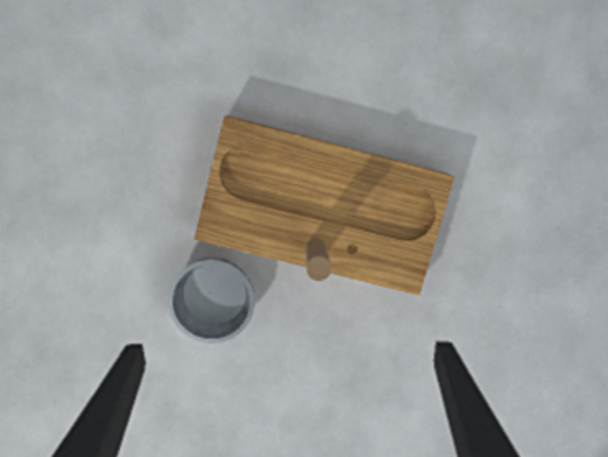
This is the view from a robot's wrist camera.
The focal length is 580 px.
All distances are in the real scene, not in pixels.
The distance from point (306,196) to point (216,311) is 5.0 inches.
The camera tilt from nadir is 12°.
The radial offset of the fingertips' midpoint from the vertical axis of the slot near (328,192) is 1.1 inches.
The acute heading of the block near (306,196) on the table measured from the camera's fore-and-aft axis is 71°.
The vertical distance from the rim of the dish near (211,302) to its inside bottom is 0.8 inches.
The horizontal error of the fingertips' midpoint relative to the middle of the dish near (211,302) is 4.2 inches.
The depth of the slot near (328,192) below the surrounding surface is 0.3 inches.
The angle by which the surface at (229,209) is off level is 0°.
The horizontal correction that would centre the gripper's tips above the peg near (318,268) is 1.8 inches.
